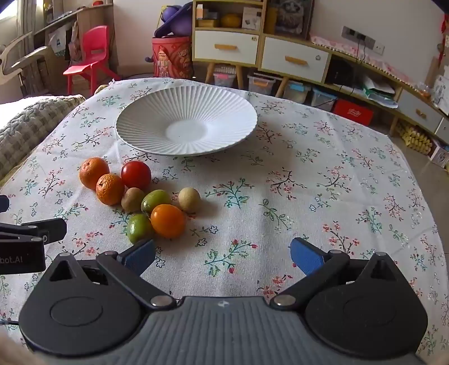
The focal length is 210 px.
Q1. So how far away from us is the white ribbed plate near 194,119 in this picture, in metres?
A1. 0.335m

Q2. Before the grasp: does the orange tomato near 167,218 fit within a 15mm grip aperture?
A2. no

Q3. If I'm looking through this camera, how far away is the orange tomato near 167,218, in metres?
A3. 0.187m

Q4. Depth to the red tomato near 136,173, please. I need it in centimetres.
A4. 22.1cm

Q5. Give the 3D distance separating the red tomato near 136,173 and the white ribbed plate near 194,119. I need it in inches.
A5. 6.3in

